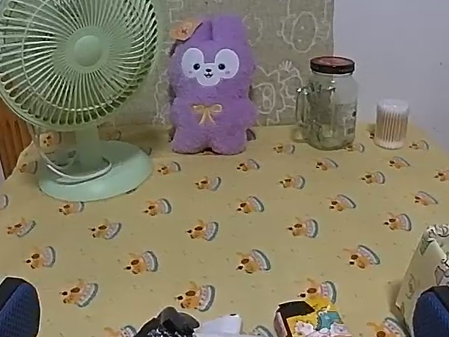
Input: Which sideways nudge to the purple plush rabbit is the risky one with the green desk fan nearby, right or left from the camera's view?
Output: left
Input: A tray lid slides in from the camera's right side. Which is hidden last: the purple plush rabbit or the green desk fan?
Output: the green desk fan
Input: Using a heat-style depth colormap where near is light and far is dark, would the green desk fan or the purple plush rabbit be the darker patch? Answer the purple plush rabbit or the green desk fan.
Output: the purple plush rabbit
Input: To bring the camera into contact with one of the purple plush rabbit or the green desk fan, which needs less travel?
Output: the green desk fan
